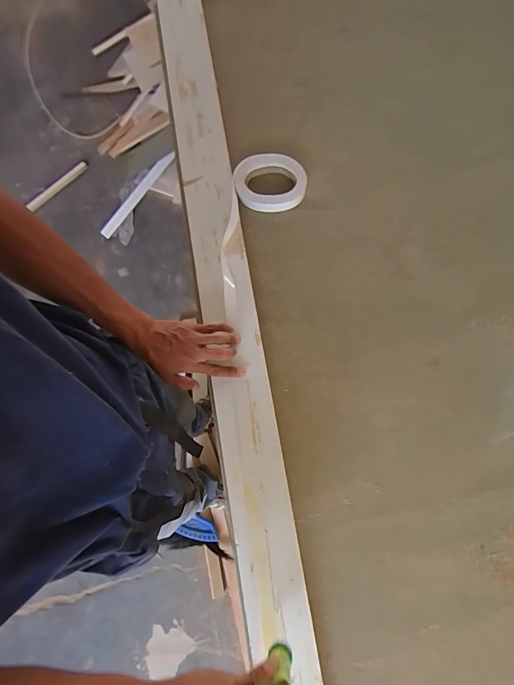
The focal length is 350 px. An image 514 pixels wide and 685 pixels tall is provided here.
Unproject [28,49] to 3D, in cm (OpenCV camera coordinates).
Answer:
(-105.9, -135.7, 190.5)

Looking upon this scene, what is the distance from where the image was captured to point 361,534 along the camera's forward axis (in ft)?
1.681

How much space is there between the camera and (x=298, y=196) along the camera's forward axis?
672 millimetres

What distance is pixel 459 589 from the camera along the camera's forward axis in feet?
1.545

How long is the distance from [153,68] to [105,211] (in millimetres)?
604

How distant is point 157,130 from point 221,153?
1111 mm

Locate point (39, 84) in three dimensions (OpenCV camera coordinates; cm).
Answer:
(-101.9, -120.7, 190.5)

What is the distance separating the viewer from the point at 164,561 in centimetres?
119.0

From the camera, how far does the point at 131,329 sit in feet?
1.731

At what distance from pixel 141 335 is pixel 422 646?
616mm

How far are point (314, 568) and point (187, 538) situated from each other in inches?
33.07

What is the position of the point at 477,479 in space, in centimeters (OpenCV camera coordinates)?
(35.2, 22.0, 51.2)

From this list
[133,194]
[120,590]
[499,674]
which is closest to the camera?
[499,674]

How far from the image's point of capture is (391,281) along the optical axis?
62.7 cm

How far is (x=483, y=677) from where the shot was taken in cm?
43.2

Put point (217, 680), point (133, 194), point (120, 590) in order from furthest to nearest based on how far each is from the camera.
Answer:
point (133, 194)
point (120, 590)
point (217, 680)

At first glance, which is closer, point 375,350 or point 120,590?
point 375,350

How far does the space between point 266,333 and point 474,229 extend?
42.0 centimetres

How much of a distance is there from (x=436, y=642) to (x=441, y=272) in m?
0.590

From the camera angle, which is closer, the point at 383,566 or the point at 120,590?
the point at 383,566

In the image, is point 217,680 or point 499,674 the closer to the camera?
point 217,680

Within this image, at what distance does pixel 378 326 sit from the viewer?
0.612 m

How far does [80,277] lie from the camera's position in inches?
18.69
